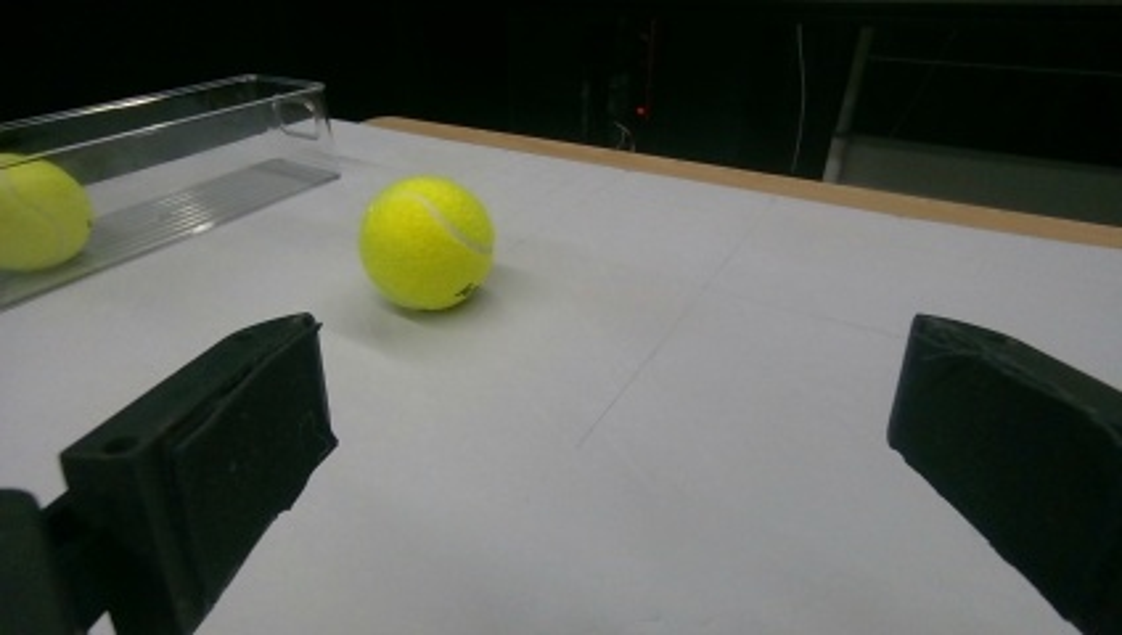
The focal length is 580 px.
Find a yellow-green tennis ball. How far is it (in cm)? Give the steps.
Position in the image: (43, 202)
Endpoints: (46, 162), (46, 265)
Size in the image = 265 − 162 = 103 px
Real size ≈ 5.7 cm
Distance from the camera = focal length × real size / size in the image = 580 × 5.7 / 103 = 32.1 cm
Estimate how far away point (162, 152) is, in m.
0.350
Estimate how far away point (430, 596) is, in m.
0.166
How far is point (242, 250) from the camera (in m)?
0.363
